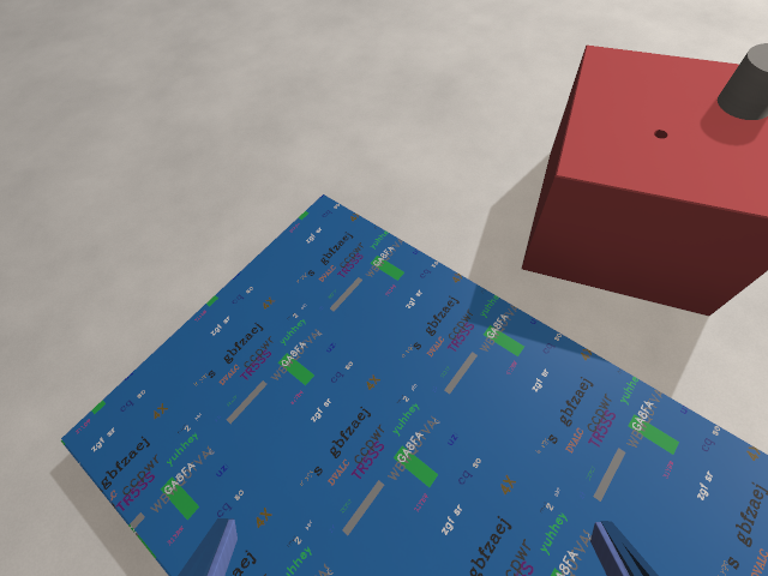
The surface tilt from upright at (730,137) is 90°.
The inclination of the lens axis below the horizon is 59°.
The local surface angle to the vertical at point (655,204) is 0°.
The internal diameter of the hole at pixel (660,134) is 0.5 cm.
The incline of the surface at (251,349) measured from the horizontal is 0°.
